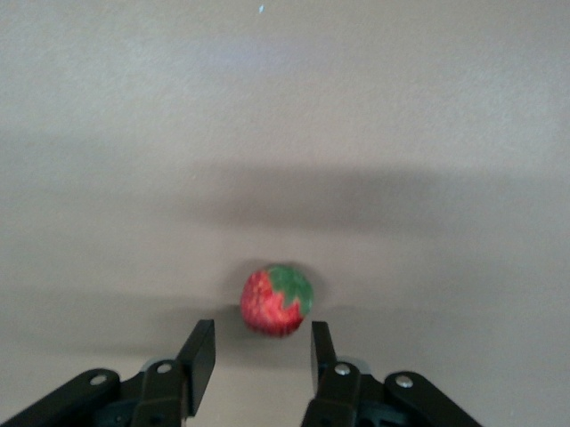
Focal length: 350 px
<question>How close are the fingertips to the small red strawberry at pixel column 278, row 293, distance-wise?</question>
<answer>Around 1.0 inches.</answer>
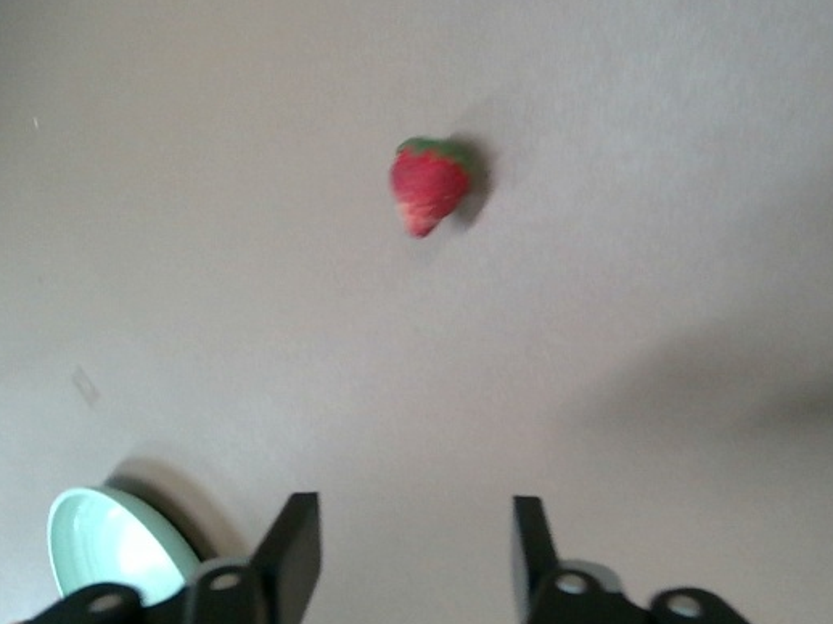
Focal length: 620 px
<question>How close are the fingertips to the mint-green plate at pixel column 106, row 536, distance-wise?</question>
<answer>Around 17.1 inches.</answer>
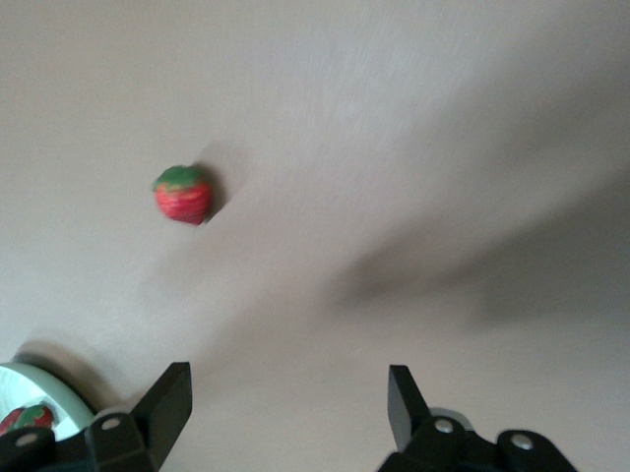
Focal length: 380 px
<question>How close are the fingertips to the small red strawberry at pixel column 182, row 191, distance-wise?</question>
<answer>Around 5.1 inches.</answer>
